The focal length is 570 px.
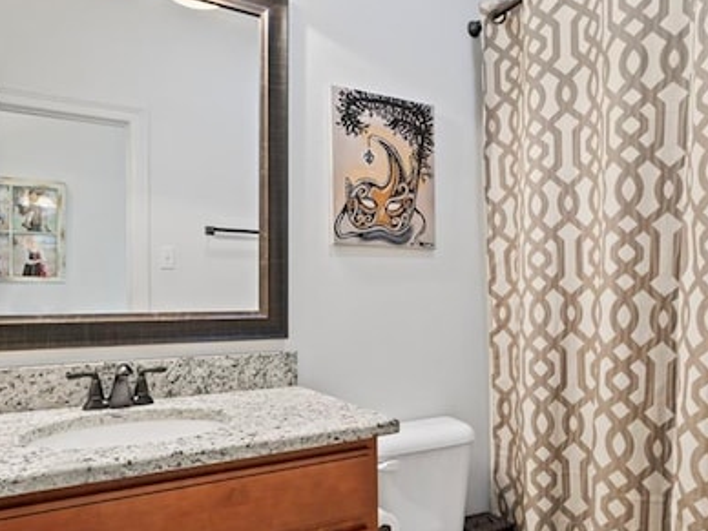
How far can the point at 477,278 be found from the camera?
203 cm

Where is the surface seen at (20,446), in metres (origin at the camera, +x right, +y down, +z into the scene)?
(-0.61, 0.33, 1.02)

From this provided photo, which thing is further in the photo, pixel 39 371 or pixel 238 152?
pixel 238 152

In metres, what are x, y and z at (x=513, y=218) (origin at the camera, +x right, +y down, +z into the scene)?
(0.54, -0.16, 1.93)

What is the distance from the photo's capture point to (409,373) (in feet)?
6.08

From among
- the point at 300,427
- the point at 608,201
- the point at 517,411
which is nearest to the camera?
the point at 300,427

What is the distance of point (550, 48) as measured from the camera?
1.79 meters

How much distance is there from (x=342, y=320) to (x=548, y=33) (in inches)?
42.6

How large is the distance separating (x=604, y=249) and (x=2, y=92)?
1556mm

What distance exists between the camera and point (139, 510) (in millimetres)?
908

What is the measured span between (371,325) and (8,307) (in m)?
0.99

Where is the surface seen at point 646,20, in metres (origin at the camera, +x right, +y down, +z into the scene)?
(0.76, -0.63, 1.52)

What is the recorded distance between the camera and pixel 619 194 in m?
1.52

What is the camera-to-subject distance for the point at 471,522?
6.12 feet

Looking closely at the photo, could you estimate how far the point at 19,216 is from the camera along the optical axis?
53.8 inches

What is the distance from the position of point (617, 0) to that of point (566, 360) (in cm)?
100

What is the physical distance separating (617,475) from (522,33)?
4.51 feet

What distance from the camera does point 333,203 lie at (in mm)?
1747

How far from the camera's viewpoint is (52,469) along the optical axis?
84cm

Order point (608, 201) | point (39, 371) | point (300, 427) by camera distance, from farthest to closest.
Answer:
point (608, 201) → point (39, 371) → point (300, 427)

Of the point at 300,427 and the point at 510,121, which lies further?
the point at 510,121

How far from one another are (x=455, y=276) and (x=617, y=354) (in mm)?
625
